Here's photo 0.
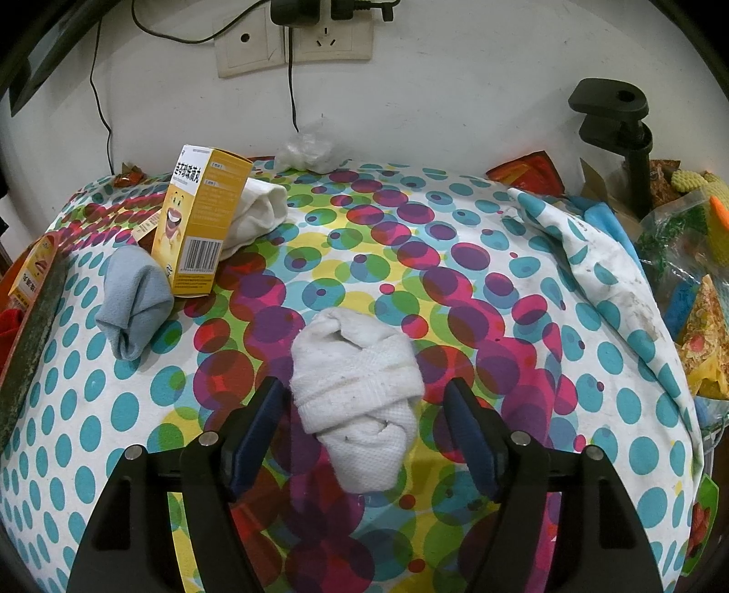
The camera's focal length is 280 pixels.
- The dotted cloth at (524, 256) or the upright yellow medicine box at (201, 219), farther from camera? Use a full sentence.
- Of the dotted cloth at (524, 256) and the upright yellow medicine box at (201, 219), the one sitting further away is the dotted cloth.
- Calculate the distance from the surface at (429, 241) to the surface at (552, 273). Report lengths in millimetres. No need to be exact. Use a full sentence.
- The distance of the surface at (429, 241) from the surface at (552, 273) is about 91 mm.
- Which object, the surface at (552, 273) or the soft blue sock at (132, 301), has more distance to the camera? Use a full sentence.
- Between the surface at (552, 273) and the soft blue sock at (132, 301), the object deeper in the scene is the surface at (552, 273).
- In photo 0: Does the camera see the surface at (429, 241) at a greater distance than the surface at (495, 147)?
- no
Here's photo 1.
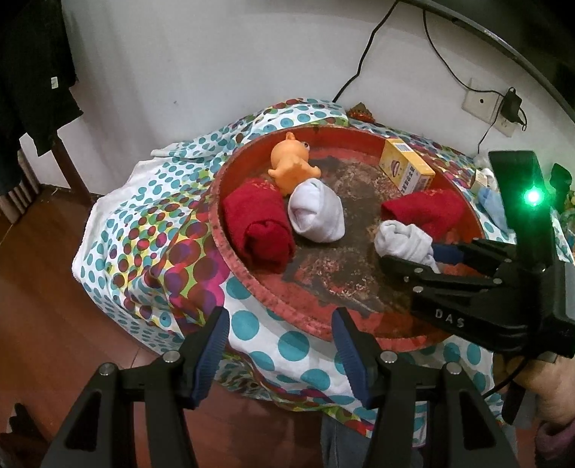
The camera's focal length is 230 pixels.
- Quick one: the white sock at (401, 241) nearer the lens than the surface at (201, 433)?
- yes
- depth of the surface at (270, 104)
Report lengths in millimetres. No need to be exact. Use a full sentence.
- From the lens, the surface at (270, 104) is about 511 mm away.
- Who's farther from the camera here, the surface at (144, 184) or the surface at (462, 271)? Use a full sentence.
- Between the surface at (144, 184) and the surface at (462, 271), the more distant from the lens is the surface at (144, 184).
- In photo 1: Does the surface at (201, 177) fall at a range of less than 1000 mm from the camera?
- yes
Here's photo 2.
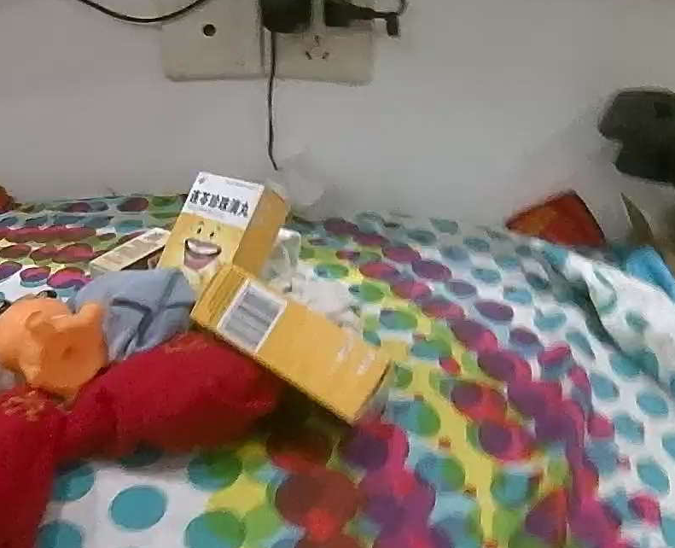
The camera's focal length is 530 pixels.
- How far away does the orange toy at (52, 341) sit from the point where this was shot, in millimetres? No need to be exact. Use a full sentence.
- The depth of the orange toy at (52, 341) is 218 mm.
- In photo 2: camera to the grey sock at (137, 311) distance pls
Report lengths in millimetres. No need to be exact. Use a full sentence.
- The z-distance from the camera to the grey sock at (137, 311) is 237 mm.
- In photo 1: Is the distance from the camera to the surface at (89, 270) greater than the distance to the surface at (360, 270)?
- yes
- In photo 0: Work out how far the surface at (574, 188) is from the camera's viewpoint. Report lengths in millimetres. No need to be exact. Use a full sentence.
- The depth at the surface at (574, 188) is 238 mm.
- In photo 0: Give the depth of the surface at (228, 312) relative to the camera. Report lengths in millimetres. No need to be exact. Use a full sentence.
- The z-distance from the camera to the surface at (228, 312) is 151 mm.
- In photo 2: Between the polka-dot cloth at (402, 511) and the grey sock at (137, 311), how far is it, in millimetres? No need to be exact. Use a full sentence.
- The grey sock at (137, 311) and the polka-dot cloth at (402, 511) are 152 mm apart.
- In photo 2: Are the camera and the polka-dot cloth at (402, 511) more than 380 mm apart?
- no
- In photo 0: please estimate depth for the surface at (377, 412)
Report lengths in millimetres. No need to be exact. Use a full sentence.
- The surface at (377, 412) is at a depth of 89 mm.
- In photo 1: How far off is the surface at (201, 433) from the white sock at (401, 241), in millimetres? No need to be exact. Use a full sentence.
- The distance from the white sock at (401, 241) to the surface at (201, 433) is 832 mm.
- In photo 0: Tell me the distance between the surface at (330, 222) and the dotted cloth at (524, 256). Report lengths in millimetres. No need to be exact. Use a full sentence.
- Taking depth into account, the surface at (330, 222) and the dotted cloth at (524, 256) are 147 mm apart.
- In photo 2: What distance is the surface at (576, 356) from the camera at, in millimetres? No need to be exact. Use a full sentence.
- From the lens, the surface at (576, 356) is about 294 mm away.
